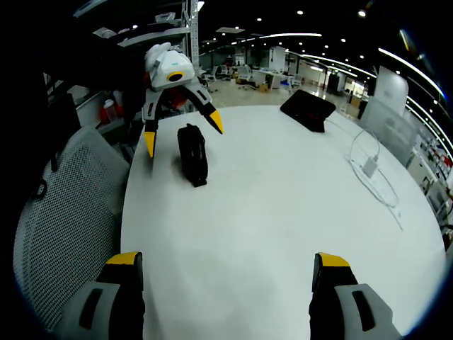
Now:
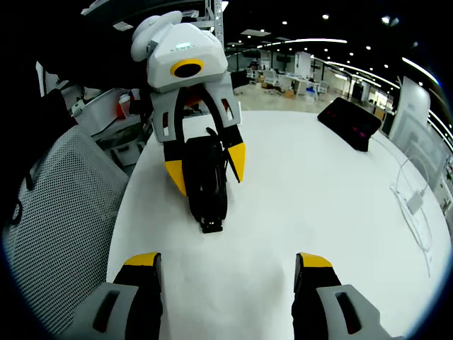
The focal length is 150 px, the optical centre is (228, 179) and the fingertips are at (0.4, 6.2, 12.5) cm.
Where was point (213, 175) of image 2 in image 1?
[198, 147]
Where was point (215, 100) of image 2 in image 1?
[193, 91]
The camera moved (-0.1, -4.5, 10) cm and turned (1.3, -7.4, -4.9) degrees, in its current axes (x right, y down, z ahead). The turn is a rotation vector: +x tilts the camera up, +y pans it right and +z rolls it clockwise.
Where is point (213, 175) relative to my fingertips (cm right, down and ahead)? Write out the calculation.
Match in image 1: (198, 147)
Lens distortion: small
Without the rotation = (198, 147) rotated by (-1.3, 7.4, 4.9) degrees = (220, 149)
Disparity in y = 149 − 175 = -26 px
Pixels from centre = 149 − 179 = -30 px
Depth = (focal length × move down − pixels from centre × move ahead) ÷ disparity = (150 × (-4.5) − (-30) × 10) ÷ (-26) = (-675 − (-300)) ÷ (-26) = -375 ÷ (-26) = 14.4 cm
Right of the camera = (x − centre x) × depth ÷ focal length = (213 − 228) × 14.4 ÷ 150 = -1.4 cm
Down from the camera = (y − centre y) × depth ÷ focal length = (175 − 179) × 14.4 ÷ 150 = -0.4 cm
Offset = (right, down, depth) − fingertips = (-1.4, -0.4, 14.4) − (0.4, 6.2, 12.5) = (-1.8, -6.6, 1.9) cm
Would closing now pinch that exact spot? no
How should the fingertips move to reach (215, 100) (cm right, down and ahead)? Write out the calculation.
Match in image 1: (193, 91)
Lens distortion: too large to triangulate
Depth by eye ≈ 15.0 cm
Right of the camera ≈ -1.4 cm
Down from the camera ≈ -8.8 cm
Offset = (right, down, depth) − fingertips = (-1.4, -8.8, 15.0) − (0.4, 6.2, 12.5) = (-1.8, -15.0, 2.5) cm
Would closing now pinch that exact spot? no
